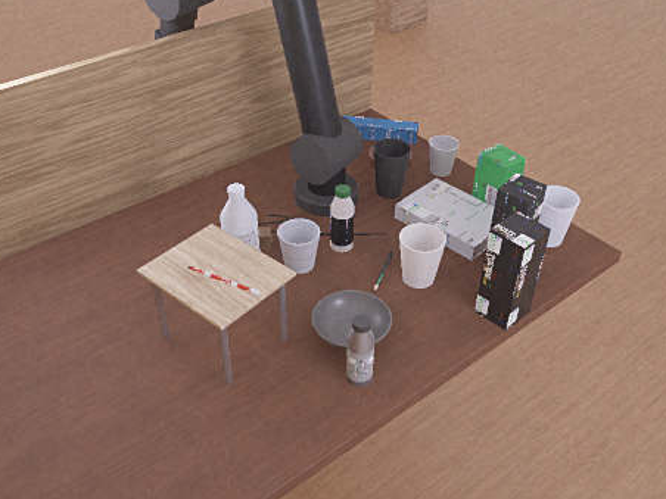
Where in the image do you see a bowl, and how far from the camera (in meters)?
(341, 312), 1.332 meters

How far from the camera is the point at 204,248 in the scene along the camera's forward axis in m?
1.24

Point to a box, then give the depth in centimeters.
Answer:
(386, 128), 179.7 centimeters

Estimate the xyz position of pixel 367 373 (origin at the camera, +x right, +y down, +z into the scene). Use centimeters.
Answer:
(5.7, 20.5, 118.7)

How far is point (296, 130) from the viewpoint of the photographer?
1836mm

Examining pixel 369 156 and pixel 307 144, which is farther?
pixel 369 156

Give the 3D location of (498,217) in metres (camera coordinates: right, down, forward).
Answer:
(0.308, -0.060, 1.337)

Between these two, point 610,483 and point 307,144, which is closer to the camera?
point 307,144

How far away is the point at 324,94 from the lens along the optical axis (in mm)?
1448

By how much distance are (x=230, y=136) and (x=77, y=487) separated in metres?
0.91

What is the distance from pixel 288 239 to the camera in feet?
4.72

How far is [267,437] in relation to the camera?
112.6 cm

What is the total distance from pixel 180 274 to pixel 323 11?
82.2cm

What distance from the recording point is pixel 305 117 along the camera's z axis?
4.831 feet

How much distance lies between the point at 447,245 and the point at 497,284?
24.0 cm

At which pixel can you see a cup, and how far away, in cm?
[442, 153], 165.0 cm

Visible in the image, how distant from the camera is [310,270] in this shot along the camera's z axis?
1.43m

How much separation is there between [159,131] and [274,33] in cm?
34.5

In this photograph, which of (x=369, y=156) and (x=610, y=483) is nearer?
(x=369, y=156)

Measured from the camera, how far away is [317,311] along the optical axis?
1304mm
